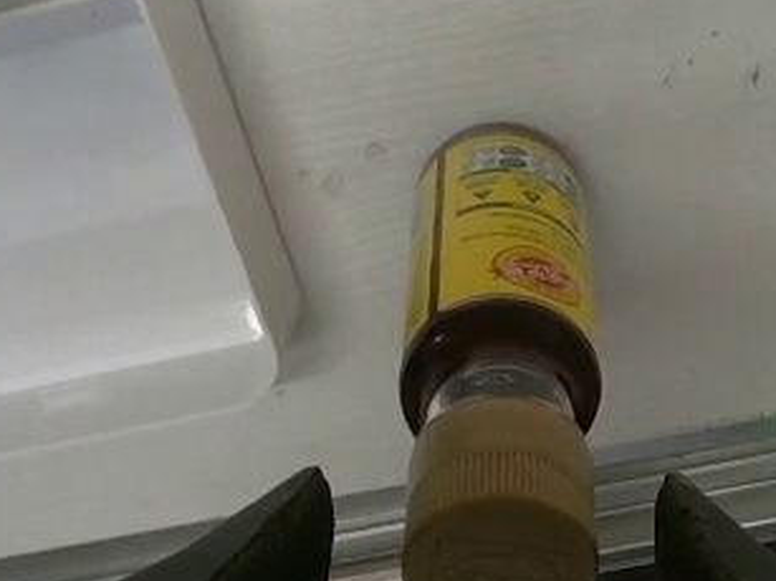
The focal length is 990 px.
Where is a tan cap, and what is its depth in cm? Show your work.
Location: (501, 559)
Edges: (408, 520), (592, 520)
Apparent size = 592 − 408 = 184 px
Actual size ≈ 2.5 cm
Depth = focal length × actual size ÷ apparent size = 990 × 2.5 ÷ 184 = 13.5 cm
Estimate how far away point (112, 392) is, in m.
0.28
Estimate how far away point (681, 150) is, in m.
0.26
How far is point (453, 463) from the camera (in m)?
0.14
